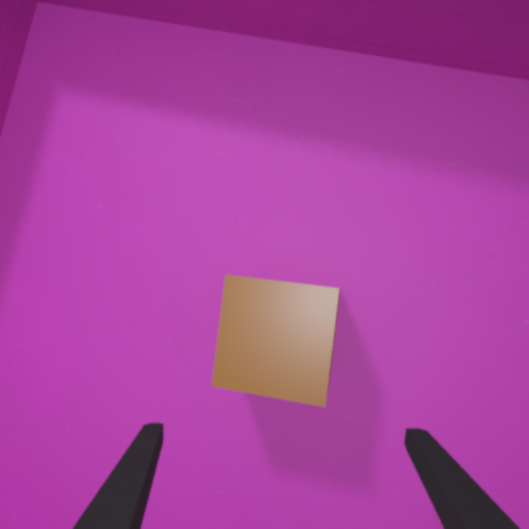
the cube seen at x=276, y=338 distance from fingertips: 2 cm.
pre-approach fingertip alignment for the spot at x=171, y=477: Left 3 cm and down 4 cm.
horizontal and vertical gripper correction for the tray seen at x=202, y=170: Left 2 cm and up 6 cm.
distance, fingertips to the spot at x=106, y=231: 10 cm.
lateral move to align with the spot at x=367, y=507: Right 3 cm.
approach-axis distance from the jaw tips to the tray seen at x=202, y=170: 6 cm.
